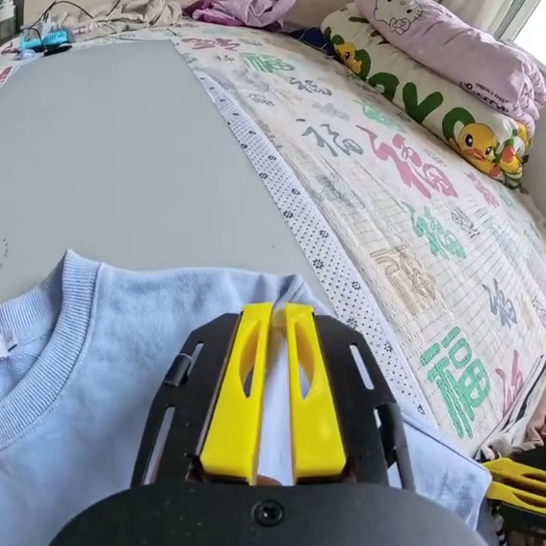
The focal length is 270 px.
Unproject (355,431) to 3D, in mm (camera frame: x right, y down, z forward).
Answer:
(23, 43, 63)

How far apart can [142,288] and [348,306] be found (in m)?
0.175

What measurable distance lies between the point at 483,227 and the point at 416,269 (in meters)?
0.332

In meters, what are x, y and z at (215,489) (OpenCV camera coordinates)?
(-0.013, 0.046, 0.045)

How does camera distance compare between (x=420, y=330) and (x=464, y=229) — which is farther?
(x=464, y=229)

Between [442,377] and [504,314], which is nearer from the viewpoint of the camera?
[442,377]

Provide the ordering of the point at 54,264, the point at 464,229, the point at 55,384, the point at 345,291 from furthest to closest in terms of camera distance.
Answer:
the point at 464,229
the point at 345,291
the point at 54,264
the point at 55,384

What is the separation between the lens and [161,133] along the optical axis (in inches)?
12.80

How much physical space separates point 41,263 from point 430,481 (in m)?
0.374

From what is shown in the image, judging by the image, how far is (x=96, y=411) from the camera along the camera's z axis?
0.134 metres

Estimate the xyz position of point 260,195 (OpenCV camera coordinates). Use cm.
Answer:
(-1.4, -8.7, 29.6)

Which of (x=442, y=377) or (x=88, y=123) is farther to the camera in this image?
(x=88, y=123)

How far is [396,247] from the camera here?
320mm

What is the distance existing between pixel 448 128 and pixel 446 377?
34.40 inches

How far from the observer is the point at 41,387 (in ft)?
0.405

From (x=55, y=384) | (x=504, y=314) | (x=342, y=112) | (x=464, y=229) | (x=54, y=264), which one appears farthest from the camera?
(x=342, y=112)

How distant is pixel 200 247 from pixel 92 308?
0.337ft

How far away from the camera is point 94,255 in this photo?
0.646 ft

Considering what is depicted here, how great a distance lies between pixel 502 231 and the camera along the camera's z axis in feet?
1.698

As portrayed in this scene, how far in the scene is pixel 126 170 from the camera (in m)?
0.268

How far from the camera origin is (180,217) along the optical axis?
24.6 centimetres

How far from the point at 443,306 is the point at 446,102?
841mm

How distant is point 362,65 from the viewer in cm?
88.8
